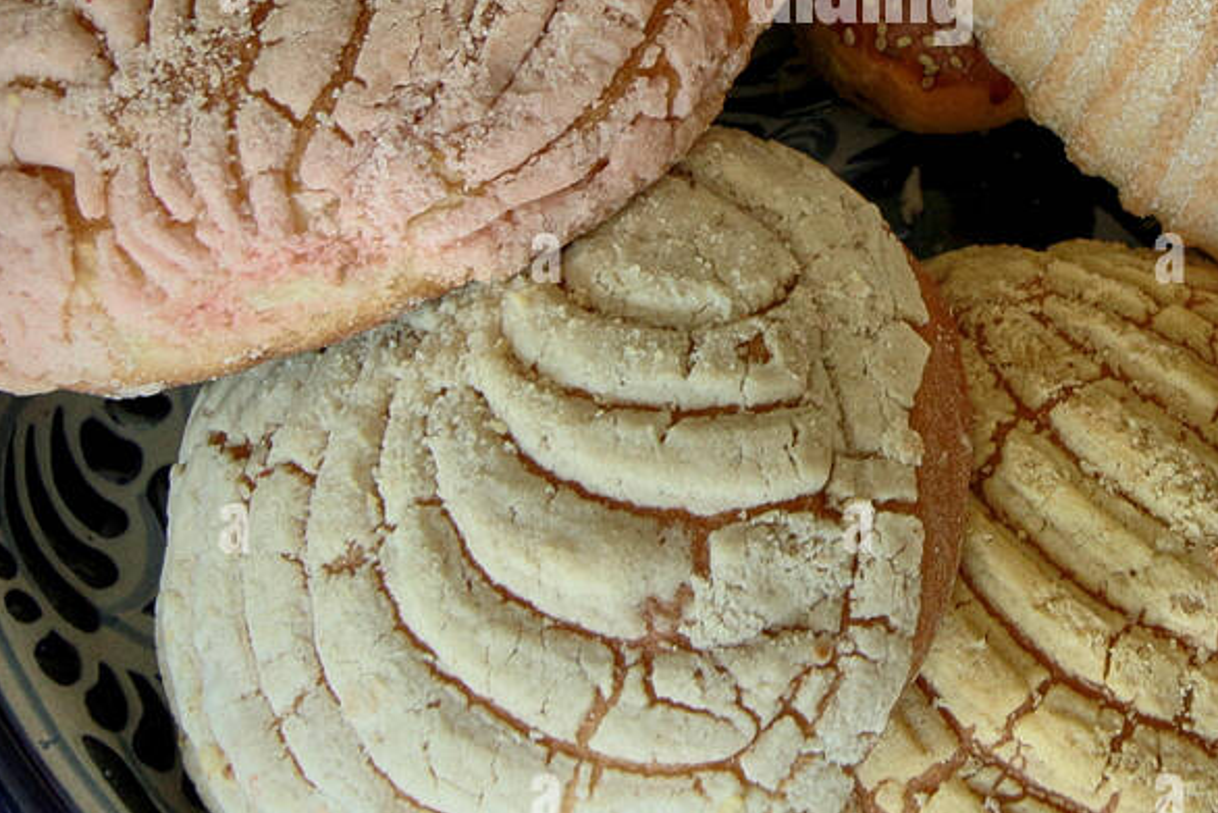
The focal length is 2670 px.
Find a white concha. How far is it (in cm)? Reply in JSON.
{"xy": [580, 535], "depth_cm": 37.0}
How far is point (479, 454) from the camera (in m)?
0.377
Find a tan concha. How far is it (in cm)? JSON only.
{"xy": [327, 63], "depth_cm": 37.2}
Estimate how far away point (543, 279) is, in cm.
38.7
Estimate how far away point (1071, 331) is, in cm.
42.2
